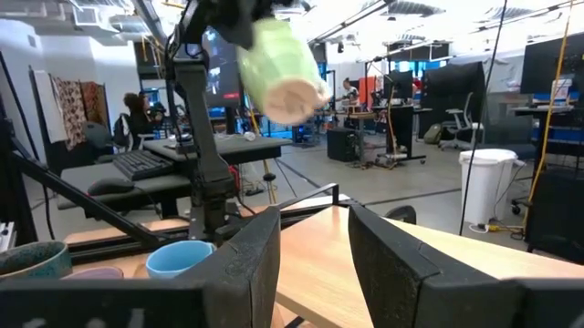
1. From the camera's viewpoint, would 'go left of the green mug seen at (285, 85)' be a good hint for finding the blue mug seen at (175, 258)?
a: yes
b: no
a: yes
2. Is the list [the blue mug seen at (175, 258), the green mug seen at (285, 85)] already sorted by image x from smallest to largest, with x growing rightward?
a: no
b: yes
b: yes
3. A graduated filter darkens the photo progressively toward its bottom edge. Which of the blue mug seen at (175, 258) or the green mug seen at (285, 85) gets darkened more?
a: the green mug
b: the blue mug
b: the blue mug
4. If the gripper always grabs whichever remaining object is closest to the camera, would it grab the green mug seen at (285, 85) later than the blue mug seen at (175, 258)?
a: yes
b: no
b: no
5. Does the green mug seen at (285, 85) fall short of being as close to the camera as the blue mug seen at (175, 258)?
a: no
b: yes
a: no
